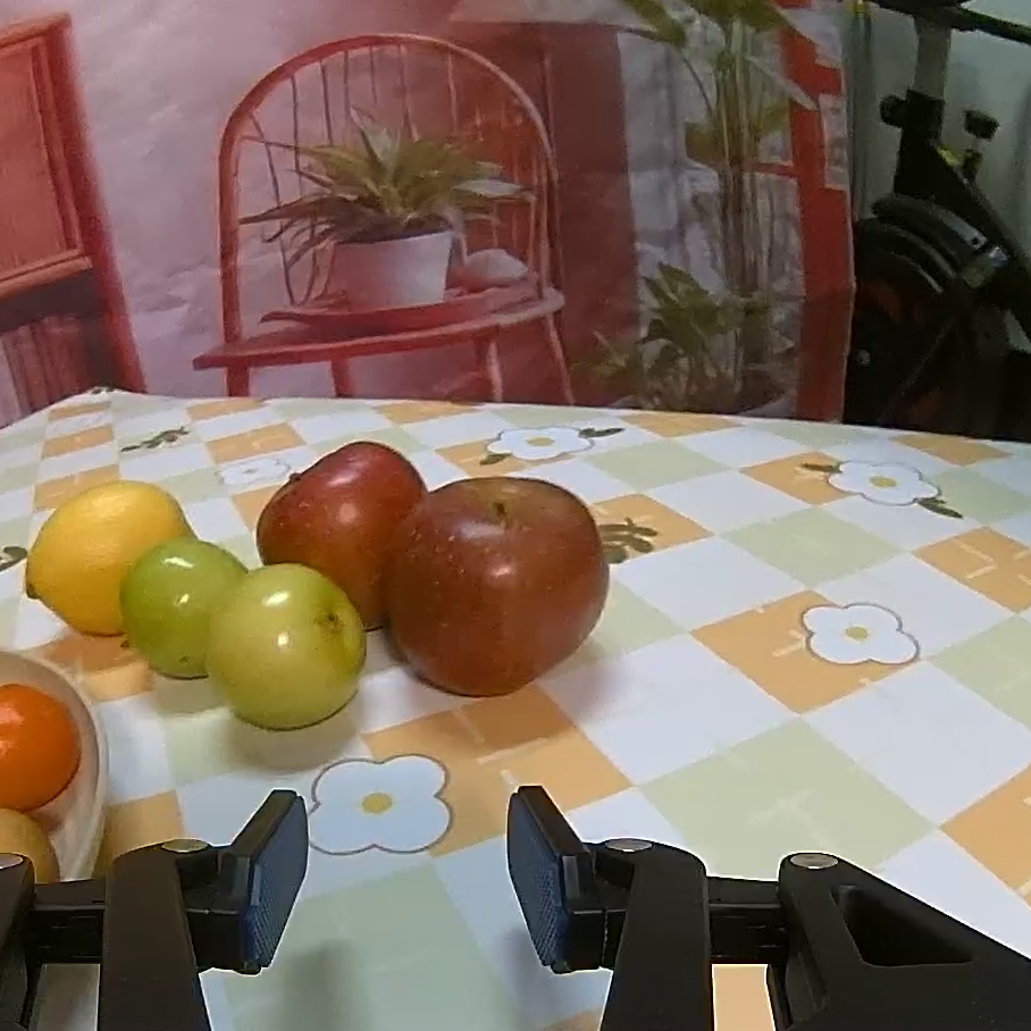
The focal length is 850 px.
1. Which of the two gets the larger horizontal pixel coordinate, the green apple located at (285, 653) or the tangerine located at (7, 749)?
the green apple
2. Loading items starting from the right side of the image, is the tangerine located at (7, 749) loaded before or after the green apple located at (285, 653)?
after
